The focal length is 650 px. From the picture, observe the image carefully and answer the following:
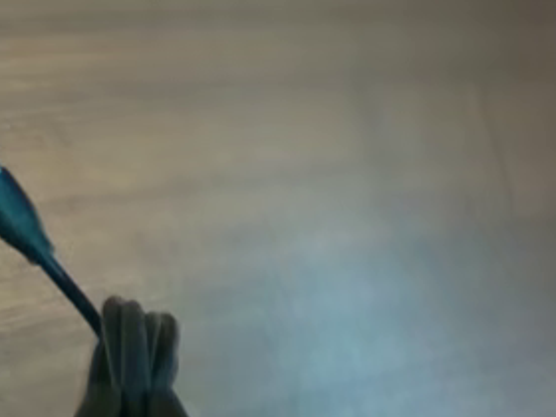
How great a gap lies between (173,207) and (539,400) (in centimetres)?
27.0

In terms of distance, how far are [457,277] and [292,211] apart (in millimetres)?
124

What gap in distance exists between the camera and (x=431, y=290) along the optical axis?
0.432m

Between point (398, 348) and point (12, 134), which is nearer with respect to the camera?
point (12, 134)

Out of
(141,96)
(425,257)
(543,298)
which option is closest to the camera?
(141,96)

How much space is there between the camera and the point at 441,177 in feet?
1.511

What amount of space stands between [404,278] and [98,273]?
19.5 centimetres

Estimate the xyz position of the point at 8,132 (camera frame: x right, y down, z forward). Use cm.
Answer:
(-13.9, -4.0, 31.4)

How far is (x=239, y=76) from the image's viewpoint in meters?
0.396

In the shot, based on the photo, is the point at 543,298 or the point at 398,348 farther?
the point at 543,298

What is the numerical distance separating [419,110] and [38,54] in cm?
26.1

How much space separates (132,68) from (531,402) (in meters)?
0.326

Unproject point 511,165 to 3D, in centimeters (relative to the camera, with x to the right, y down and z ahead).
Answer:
(16.0, -3.1, 49.7)

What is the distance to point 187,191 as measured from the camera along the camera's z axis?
360 millimetres

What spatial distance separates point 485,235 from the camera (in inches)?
18.40

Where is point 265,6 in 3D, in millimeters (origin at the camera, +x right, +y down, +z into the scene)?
(-9, -130, 420)

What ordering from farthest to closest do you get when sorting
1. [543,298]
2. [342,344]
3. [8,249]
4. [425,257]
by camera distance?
[543,298] → [425,257] → [342,344] → [8,249]

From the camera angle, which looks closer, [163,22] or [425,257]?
[163,22]

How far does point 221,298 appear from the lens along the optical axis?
0.355 m

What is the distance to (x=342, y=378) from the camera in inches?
15.09

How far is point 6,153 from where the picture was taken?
1.019ft

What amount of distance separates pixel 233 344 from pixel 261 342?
1.7 cm

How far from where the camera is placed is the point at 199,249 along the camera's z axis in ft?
1.165
